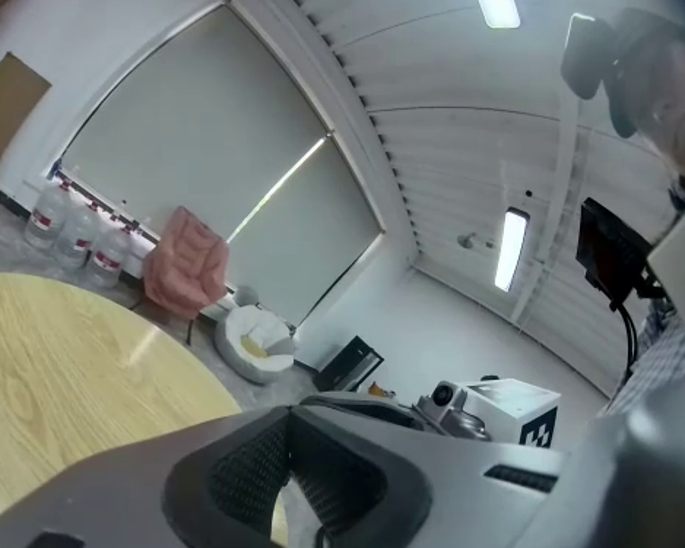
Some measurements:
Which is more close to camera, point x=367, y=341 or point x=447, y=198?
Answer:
Point x=447, y=198
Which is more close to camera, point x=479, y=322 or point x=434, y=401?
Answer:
Point x=434, y=401
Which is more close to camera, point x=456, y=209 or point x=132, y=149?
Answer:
Point x=132, y=149
